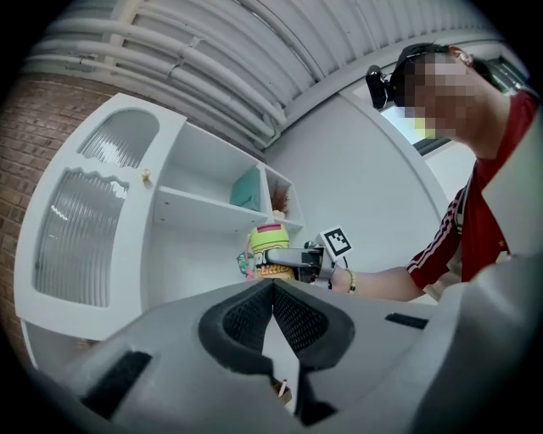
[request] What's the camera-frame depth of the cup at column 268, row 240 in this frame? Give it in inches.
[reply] 9.4
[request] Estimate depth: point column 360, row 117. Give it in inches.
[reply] 30.0
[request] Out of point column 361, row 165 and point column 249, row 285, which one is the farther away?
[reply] point column 361, row 165
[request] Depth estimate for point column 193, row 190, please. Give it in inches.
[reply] 21.5
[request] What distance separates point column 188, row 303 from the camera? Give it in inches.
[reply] 2.4
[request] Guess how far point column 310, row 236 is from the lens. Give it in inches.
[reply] 35.5
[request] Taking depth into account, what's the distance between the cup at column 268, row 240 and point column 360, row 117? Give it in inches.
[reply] 48.5
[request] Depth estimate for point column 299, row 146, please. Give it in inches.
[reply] 44.3
